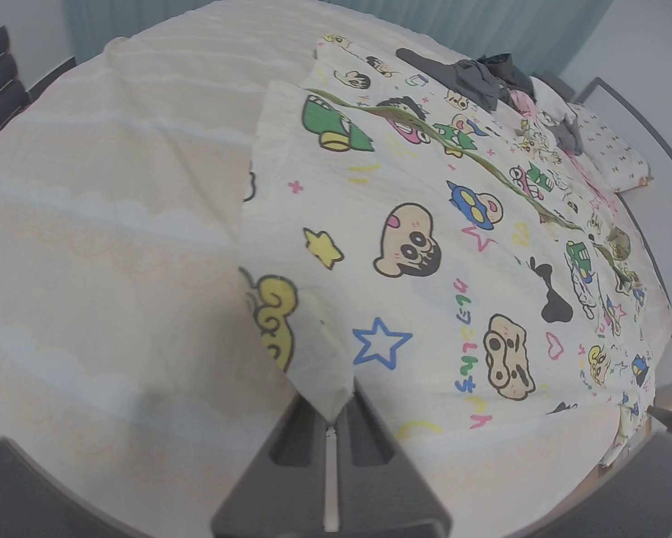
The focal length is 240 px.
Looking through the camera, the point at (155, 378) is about 7 centimeters away.
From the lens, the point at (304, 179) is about 12 centimeters away.
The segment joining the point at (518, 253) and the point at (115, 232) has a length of 25 centimeters.
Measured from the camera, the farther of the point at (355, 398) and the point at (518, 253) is the point at (518, 253).
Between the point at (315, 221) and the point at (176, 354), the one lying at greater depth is the point at (315, 221).
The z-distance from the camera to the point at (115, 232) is 8 centimeters.
